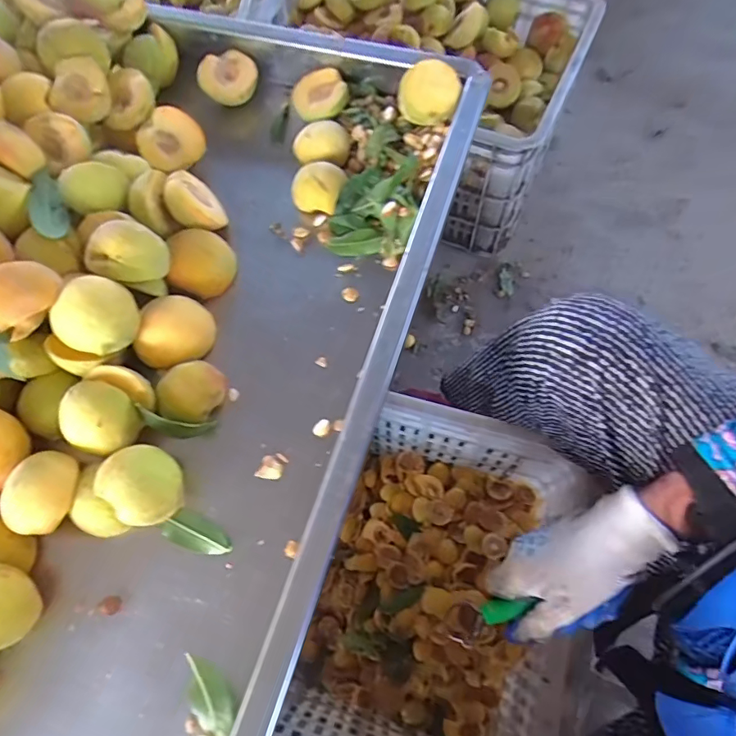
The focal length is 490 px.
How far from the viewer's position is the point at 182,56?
549mm

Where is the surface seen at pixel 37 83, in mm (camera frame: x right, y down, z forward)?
(-315, -271, 468)

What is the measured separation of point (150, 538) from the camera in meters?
0.378

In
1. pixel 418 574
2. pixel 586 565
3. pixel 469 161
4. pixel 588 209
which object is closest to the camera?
pixel 586 565

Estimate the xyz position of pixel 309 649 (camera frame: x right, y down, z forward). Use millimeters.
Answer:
(-81, 391, 684)

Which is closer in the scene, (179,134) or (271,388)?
(271,388)

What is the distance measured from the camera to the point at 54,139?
45.5cm

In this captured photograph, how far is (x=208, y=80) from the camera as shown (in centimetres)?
52.5

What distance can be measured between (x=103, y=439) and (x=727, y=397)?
471mm

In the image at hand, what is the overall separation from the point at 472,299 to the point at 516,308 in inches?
3.27

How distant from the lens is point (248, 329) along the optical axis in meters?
0.440

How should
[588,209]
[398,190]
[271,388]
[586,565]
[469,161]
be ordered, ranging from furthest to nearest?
[588,209], [469,161], [398,190], [271,388], [586,565]

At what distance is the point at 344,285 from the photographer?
0.454m

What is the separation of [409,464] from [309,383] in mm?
317

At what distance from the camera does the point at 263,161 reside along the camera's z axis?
517mm

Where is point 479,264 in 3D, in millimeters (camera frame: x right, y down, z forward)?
(217, -201, 954)

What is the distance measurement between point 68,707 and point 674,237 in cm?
117.5

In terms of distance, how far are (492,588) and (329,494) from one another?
17.2cm

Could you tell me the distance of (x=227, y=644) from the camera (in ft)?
1.137

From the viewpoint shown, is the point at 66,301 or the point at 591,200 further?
the point at 591,200

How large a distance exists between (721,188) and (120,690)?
1391 mm

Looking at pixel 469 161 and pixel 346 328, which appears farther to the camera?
pixel 469 161

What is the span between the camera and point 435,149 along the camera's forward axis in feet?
1.549
